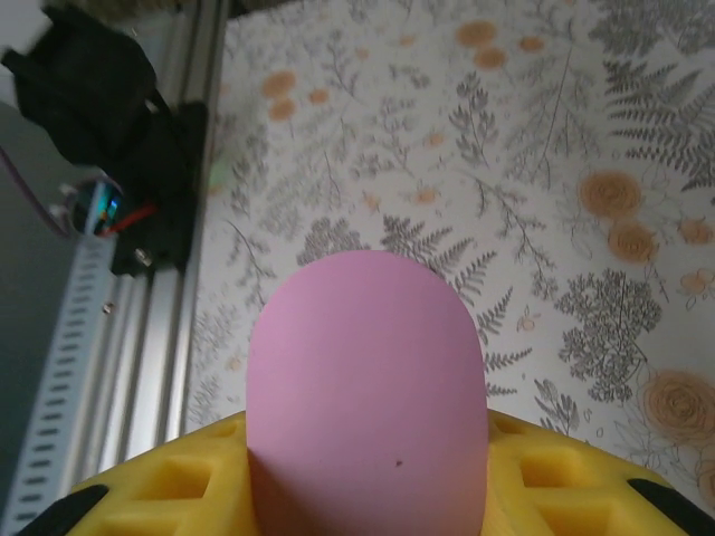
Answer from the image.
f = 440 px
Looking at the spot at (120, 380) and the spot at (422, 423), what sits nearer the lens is the spot at (422, 423).
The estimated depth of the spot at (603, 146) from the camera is 328 mm.
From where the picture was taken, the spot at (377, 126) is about 392 mm away.
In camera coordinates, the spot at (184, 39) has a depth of 531 mm.
